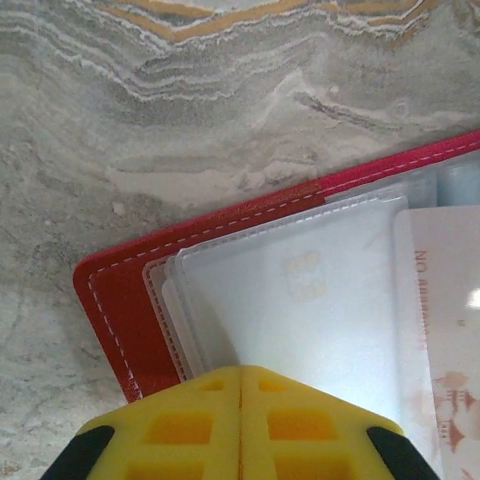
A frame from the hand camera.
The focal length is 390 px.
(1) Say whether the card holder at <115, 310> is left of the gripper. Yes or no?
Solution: Yes
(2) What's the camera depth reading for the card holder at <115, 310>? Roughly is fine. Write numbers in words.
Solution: Three inches
